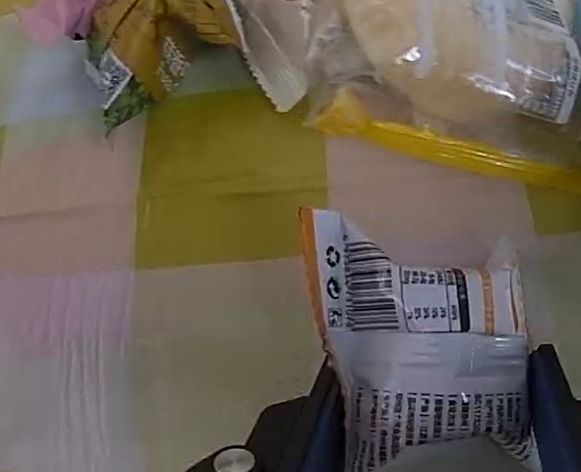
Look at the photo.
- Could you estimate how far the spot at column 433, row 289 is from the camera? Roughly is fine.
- 4 inches
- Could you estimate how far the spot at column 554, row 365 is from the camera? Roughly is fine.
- 4 inches
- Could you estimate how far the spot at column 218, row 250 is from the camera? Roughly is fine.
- 6 inches
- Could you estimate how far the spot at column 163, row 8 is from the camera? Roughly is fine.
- 6 inches
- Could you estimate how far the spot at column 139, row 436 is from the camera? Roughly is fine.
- 5 inches
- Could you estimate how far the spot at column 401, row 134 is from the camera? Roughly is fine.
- 4 inches
